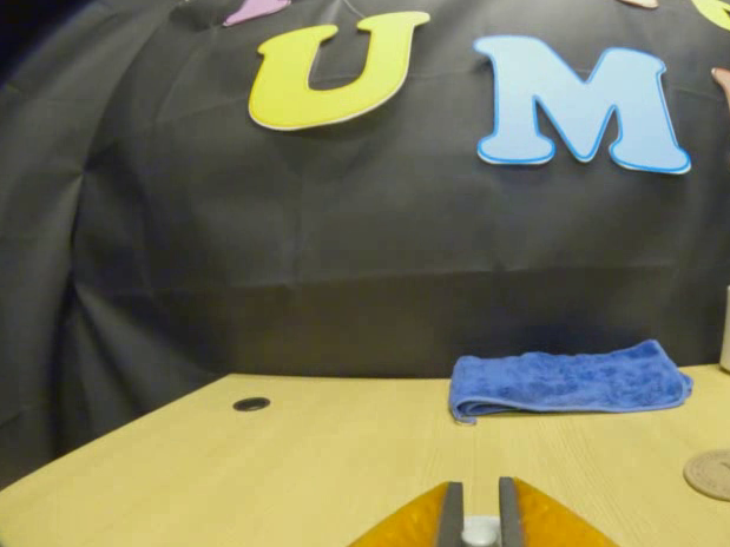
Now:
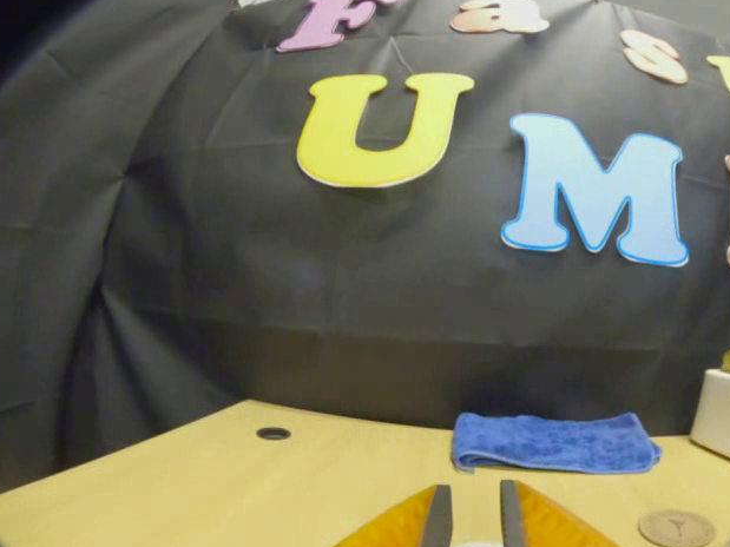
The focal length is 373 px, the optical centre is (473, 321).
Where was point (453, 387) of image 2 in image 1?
[445, 326]
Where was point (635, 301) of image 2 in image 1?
[638, 213]
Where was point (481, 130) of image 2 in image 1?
[443, 58]
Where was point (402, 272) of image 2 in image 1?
[372, 207]
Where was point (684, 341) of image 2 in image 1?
[699, 256]
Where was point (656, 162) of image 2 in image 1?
[638, 72]
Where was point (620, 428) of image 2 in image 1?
[642, 358]
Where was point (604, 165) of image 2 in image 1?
[583, 77]
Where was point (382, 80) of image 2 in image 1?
[333, 28]
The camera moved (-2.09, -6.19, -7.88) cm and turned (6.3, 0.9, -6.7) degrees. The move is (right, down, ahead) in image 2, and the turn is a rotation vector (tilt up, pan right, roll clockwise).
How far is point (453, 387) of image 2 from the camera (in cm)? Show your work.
Match in image 1: (445, 326)
Lens distortion: too large to triangulate
Estimated depth ≈ 66.5 cm
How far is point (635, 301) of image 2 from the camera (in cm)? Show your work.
Match in image 1: (638, 213)
Lens distortion: too large to triangulate
Estimated depth ≈ 64.7 cm
